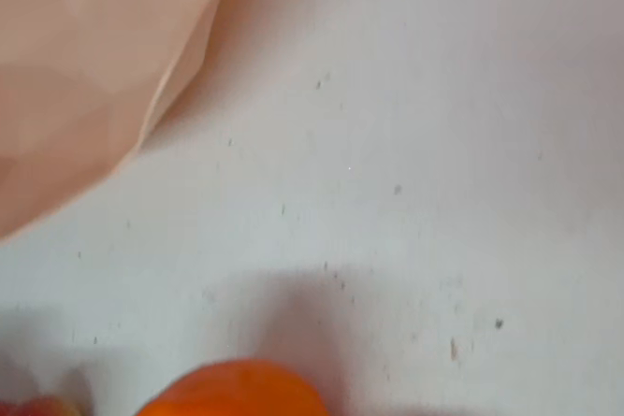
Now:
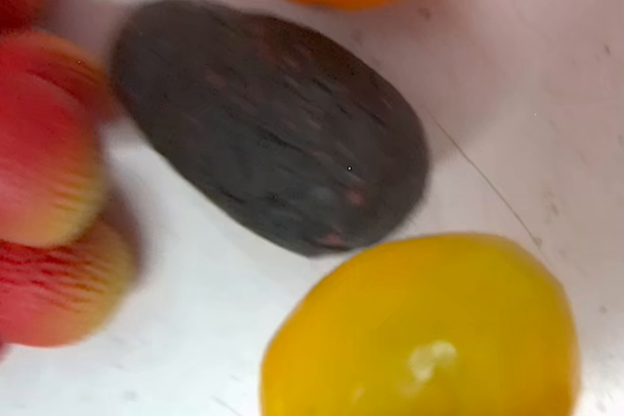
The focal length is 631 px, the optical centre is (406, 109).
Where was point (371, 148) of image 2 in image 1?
out of view
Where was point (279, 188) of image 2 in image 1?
out of view
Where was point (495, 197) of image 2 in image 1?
out of view
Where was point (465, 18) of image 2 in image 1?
out of view
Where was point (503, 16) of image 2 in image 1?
out of view
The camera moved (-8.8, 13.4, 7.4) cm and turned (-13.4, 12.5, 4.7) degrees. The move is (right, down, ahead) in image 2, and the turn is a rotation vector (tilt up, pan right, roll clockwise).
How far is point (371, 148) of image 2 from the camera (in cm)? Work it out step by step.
In image 1: out of view, so can't triangulate
Estimated depth ≈ 14.0 cm
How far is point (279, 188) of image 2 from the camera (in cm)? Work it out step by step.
In image 1: out of view, so can't triangulate
Estimated depth ≈ 14.1 cm
